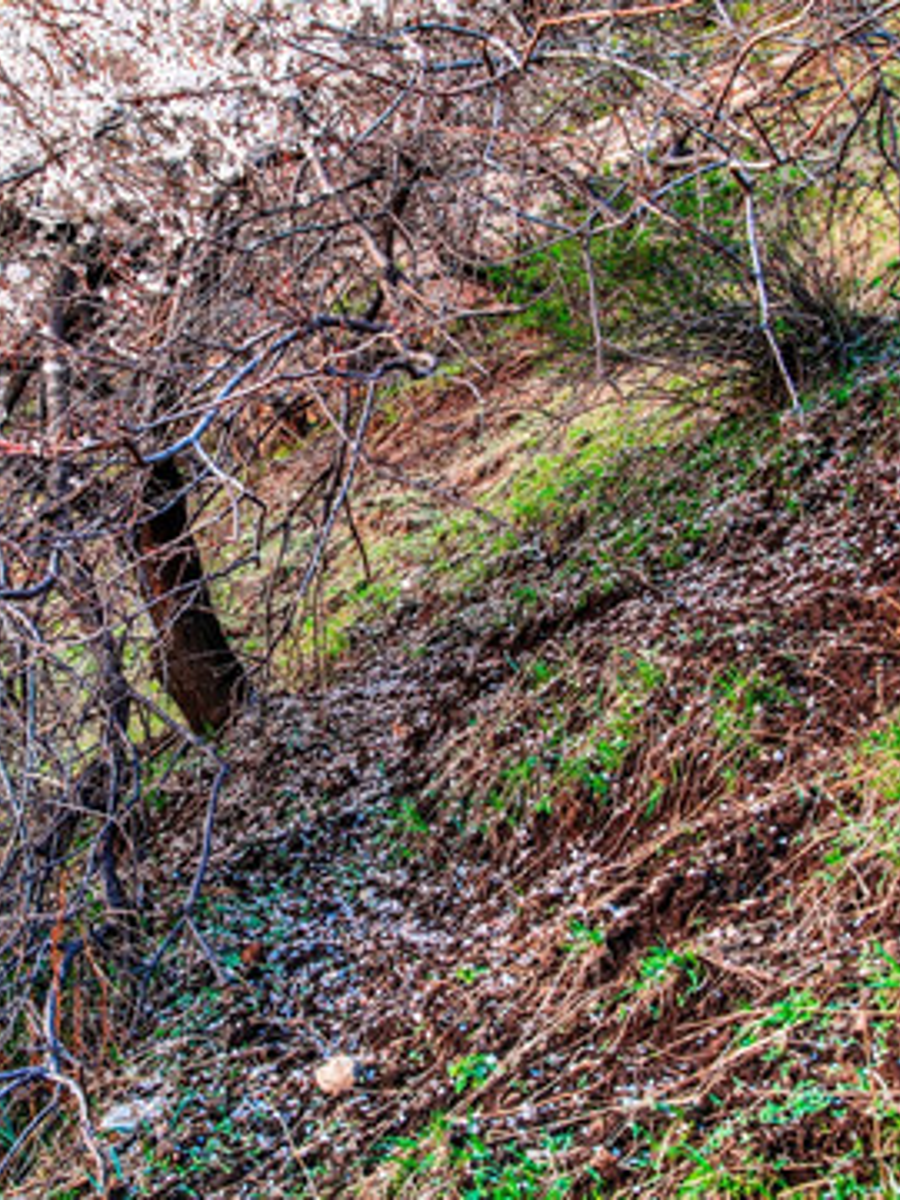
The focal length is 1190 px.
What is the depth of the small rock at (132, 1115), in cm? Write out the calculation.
Edge pixels: (98, 1126), (164, 1105)
True size ≈ 16.6 cm
Size in pixels = √((164 − 98)² + (1126 − 1105)²) = 69 px
Depth = focal length × true size / size in pixels = 1190 × 16.6 / 69 = 286.3 cm
